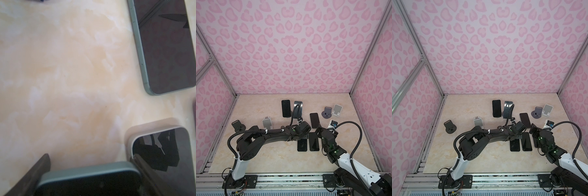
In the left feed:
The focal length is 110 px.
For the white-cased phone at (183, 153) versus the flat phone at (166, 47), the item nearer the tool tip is the white-cased phone.
